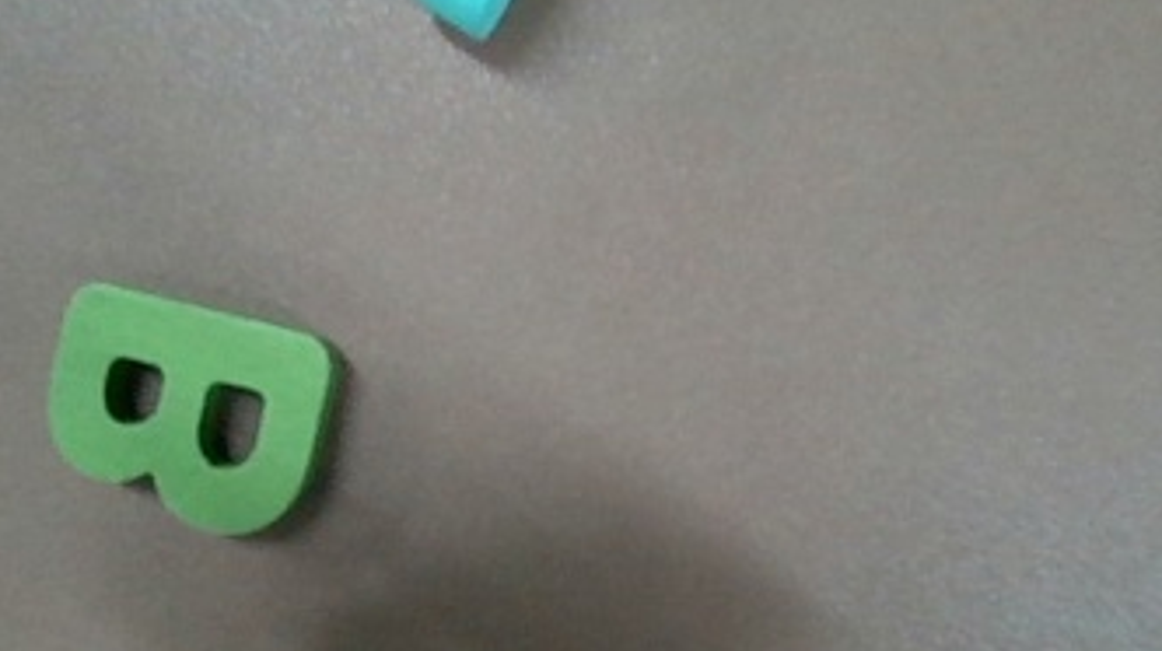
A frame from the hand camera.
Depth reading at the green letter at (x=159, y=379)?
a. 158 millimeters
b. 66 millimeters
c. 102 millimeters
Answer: a
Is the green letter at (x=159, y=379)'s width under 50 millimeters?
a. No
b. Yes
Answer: b
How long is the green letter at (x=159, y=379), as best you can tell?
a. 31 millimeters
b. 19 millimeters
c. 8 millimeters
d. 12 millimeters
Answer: a
